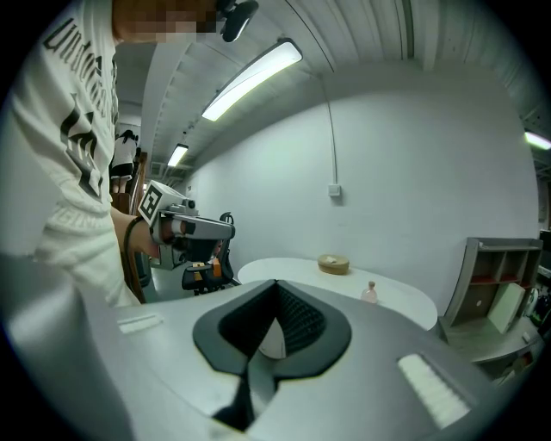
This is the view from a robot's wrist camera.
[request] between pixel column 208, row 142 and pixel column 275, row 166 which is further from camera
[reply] pixel column 208, row 142
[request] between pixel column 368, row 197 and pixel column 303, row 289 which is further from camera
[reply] pixel column 368, row 197
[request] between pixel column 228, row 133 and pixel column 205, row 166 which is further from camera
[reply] pixel column 205, row 166
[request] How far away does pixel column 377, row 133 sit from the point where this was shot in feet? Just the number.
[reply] 2.4
